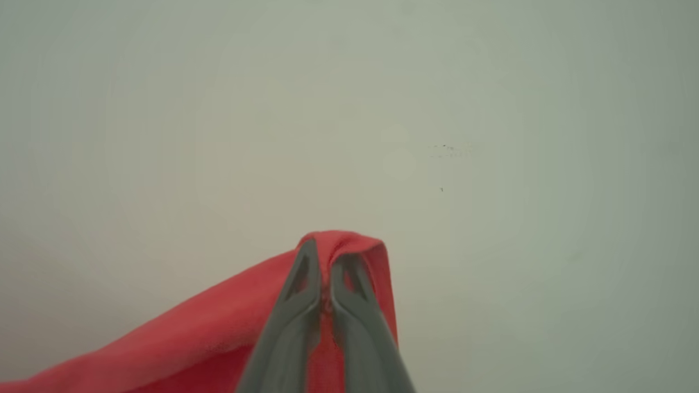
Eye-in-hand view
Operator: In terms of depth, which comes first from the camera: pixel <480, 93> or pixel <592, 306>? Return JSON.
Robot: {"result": "pixel <592, 306>"}
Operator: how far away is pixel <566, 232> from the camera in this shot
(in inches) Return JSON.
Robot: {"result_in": 8.2}
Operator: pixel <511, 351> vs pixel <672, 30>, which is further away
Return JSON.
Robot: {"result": "pixel <672, 30>"}
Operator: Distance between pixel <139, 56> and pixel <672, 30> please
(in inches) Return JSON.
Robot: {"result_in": 16.5}
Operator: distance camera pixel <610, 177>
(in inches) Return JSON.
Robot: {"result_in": 8.6}
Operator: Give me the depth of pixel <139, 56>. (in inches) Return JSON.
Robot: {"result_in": 11.1}
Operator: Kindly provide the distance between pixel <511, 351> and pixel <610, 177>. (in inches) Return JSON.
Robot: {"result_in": 5.1}
